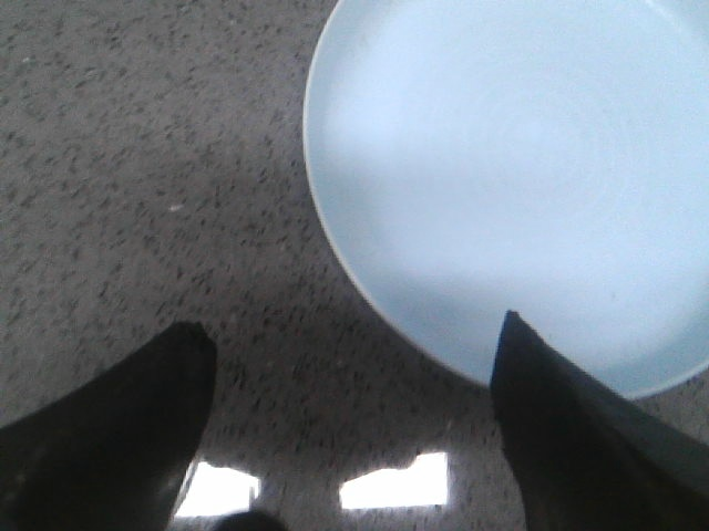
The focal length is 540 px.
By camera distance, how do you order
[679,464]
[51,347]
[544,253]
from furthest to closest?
[544,253], [51,347], [679,464]

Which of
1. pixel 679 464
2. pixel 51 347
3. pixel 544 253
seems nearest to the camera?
pixel 679 464

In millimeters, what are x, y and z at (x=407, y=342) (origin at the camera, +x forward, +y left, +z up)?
(195, -19, -36)

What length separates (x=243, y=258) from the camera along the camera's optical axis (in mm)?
196

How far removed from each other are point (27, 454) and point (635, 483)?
75mm

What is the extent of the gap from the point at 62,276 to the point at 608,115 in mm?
215

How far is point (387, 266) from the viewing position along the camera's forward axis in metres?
0.195

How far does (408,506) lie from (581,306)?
0.310 ft

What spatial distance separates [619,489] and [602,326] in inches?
5.56

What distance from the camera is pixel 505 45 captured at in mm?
223

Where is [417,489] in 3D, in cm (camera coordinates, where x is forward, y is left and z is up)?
(18.5, -2.1, -8.4)

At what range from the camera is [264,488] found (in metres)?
0.181

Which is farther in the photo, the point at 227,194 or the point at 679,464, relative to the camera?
the point at 227,194

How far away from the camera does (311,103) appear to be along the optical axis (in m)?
0.189

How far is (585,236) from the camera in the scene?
0.684 feet

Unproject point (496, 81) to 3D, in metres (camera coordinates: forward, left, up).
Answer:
(0.220, -0.057, 0.064)

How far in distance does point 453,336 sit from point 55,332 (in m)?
0.137

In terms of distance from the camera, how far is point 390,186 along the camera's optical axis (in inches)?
8.09

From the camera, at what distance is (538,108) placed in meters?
0.218

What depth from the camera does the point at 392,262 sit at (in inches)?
7.74

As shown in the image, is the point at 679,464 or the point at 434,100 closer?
the point at 679,464

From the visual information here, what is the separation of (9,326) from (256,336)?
0.270 feet

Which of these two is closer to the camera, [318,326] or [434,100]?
[318,326]
